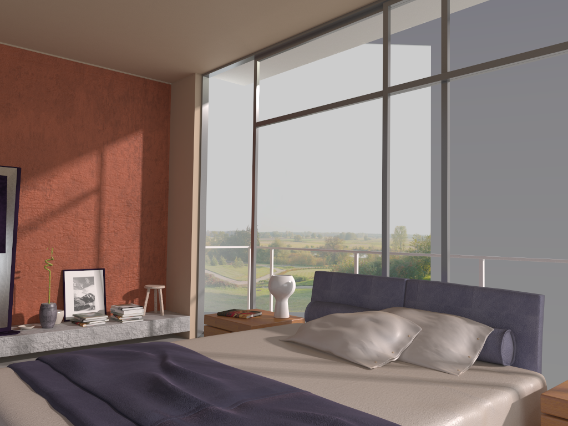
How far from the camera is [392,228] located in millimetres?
23055

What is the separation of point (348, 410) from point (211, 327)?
2.32m

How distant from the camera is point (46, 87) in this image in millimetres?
5300

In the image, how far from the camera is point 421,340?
2655mm

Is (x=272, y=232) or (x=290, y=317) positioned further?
(x=272, y=232)

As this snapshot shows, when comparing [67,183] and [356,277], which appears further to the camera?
[67,183]

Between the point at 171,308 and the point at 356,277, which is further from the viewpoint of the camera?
the point at 171,308

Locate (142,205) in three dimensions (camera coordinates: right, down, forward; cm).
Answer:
(-173, -9, 602)

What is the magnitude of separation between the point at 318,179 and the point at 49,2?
19.2 meters

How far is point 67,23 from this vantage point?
453 cm

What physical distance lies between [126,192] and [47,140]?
1.04m

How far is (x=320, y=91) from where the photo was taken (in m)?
23.2

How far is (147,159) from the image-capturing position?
6.08 m

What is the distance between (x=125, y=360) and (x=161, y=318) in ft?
10.5

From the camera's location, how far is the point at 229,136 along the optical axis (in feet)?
75.0

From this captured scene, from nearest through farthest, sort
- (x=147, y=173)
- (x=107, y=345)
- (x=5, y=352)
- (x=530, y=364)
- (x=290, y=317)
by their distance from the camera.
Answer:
(x=530, y=364)
(x=290, y=317)
(x=5, y=352)
(x=107, y=345)
(x=147, y=173)

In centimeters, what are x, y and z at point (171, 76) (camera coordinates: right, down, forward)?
(-138, -167, 605)

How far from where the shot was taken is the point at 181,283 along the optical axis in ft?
19.5

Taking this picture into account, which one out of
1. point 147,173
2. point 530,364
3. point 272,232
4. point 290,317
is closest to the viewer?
point 530,364

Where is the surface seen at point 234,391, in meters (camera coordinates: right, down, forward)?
(-0.20, 0.72, 1.98)

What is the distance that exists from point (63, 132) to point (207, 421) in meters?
4.61

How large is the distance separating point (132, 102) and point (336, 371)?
4.62 m

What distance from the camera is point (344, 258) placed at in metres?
22.9
